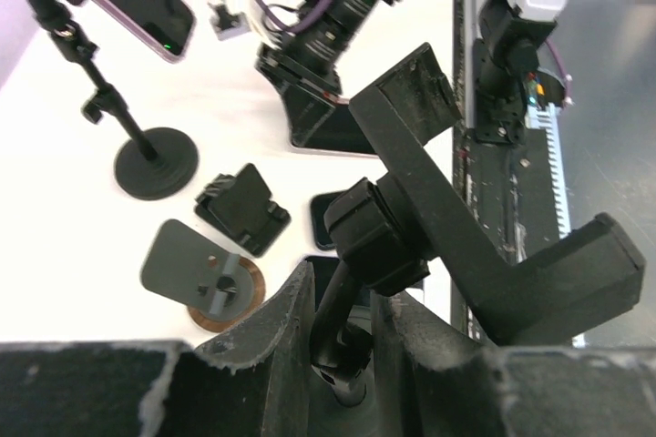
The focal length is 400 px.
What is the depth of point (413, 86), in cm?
10.7
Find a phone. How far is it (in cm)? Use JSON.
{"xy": [158, 20], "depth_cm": 34.6}
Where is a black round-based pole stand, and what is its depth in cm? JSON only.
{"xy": [152, 177], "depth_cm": 52.2}
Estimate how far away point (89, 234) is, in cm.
50.5
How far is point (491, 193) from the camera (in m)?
0.515
